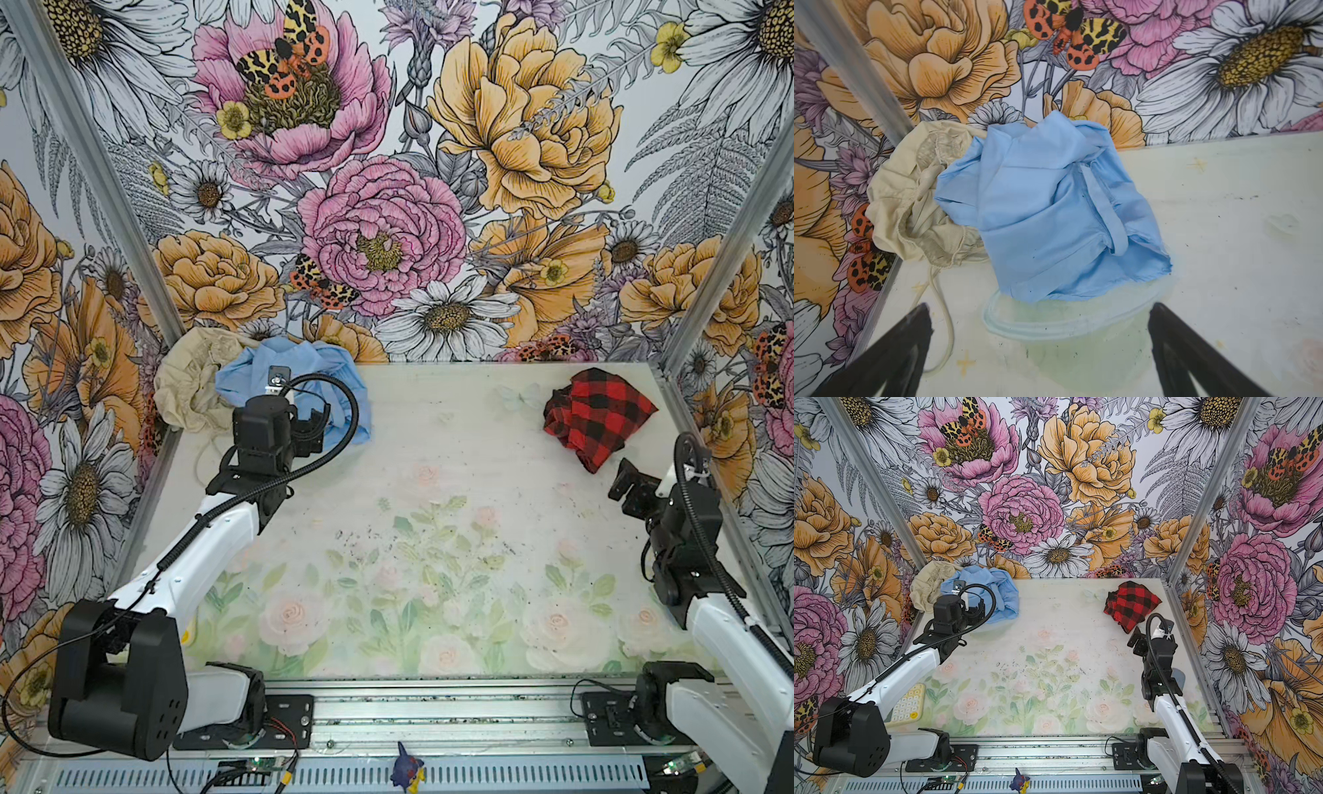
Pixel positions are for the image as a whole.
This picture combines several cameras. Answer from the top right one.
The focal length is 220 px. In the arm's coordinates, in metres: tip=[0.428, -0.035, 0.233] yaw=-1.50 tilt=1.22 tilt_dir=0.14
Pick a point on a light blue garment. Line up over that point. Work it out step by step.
Light blue garment: at (1050, 213)
Where the gripper would land: (1074, 376)
Gap right in the picture ≈ -0.008 m
Gap up in the picture ≈ 0.138 m
Picture right, in the arm's axes = (cos(yaw), sin(yaw)) = (cos(-1.50), sin(-1.50)) = (0.071, -0.997)
Picture up, in the arm's axes = (-sin(yaw), cos(yaw)) = (0.997, 0.071)
Move = gap right · picture right + gap up · picture up = -0.008 · (0.071, -0.997) + 0.138 · (0.997, 0.071) = (0.137, 0.018) m
New position = tip + move = (0.428, -0.035) + (0.137, 0.018) = (0.565, -0.017) m
Length of the move = √(0.137² + 0.018²) = 0.138 m
Lined up before the move (within 0.02 m)? 0.138 ≥ 0.02, so no
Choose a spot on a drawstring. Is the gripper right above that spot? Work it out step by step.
Drawstring: at (951, 337)
Where the gripper would land: (1074, 376)
Gap right in the picture ≈ -0.159 m
Gap up in the picture ≈ 0.042 m
Picture right, in the arm's axes = (cos(yaw), sin(yaw)) = (cos(-1.50), sin(-1.50)) = (0.071, -0.997)
Picture up, in the arm's axes = (-sin(yaw), cos(yaw)) = (0.997, 0.071)
Move = gap right · picture right + gap up · picture up = -0.159 · (0.071, -0.997) + 0.042 · (0.997, 0.071) = (0.031, 0.162) m
New position = tip + move = (0.428, -0.035) + (0.031, 0.162) = (0.459, 0.127) m
Length of the move = √(0.031² + 0.162²) = 0.165 m
Lined up (within 0.02 m)? 0.165 ≥ 0.02, so no
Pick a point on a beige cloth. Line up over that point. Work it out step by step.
Beige cloth: at (910, 206)
Where the gripper would land: (1074, 376)
Gap right in the picture ≈ -0.243 m
Gap up in the picture ≈ 0.207 m
Picture right, in the arm's axes = (cos(yaw), sin(yaw)) = (cos(-1.50), sin(-1.50)) = (0.071, -0.997)
Picture up, in the arm's axes = (-sin(yaw), cos(yaw)) = (0.997, 0.071)
Move = gap right · picture right + gap up · picture up = -0.243 · (0.071, -0.997) + 0.207 · (0.997, 0.071) = (0.189, 0.257) m
New position = tip + move = (0.428, -0.035) + (0.189, 0.257) = (0.617, 0.222) m
Length of the move = √(0.189² + 0.257²) = 0.319 m
Lined up before the move (within 0.02 m)? 0.319 ≥ 0.02, so no
